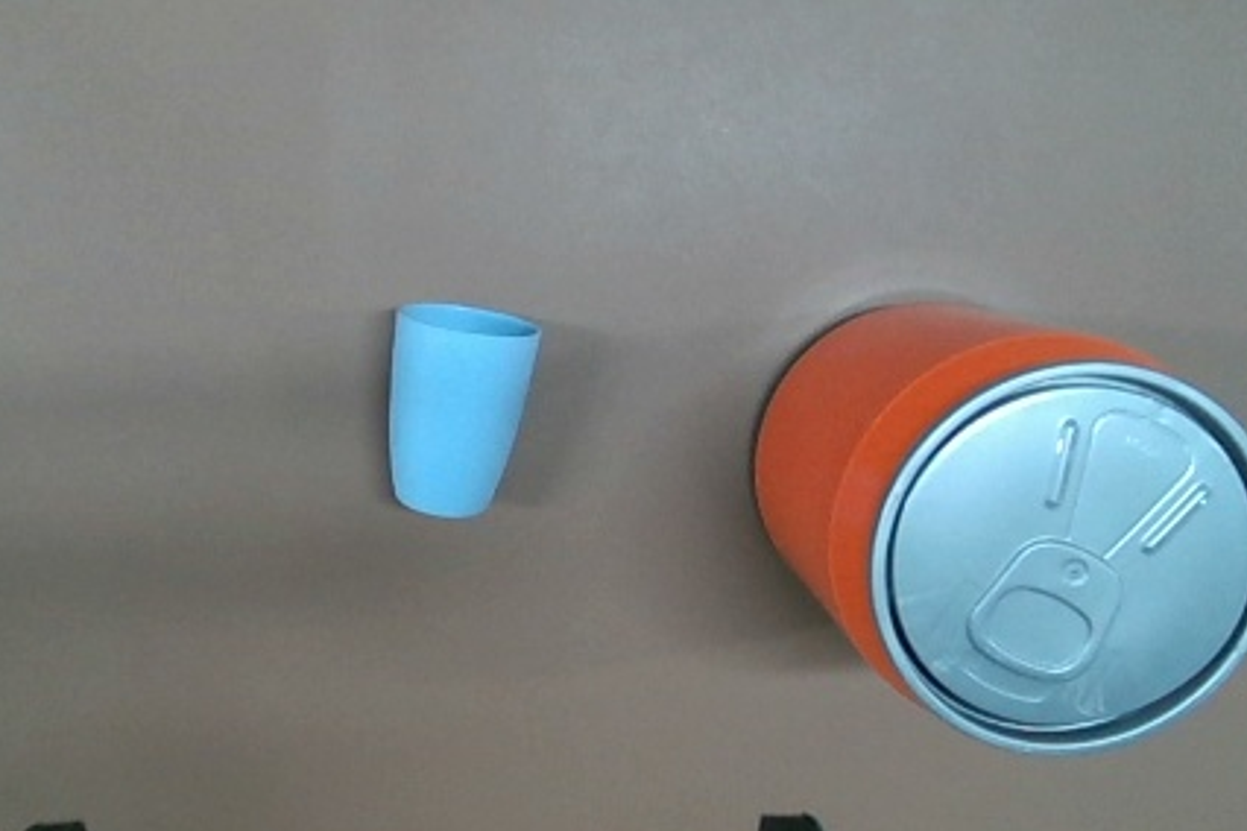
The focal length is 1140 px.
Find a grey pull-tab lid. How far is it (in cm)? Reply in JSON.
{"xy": [1075, 557], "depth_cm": 44.9}
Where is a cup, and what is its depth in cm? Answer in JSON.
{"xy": [458, 358], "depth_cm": 59.1}
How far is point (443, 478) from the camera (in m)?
0.621
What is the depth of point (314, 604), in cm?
67.9
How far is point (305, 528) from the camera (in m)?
0.670
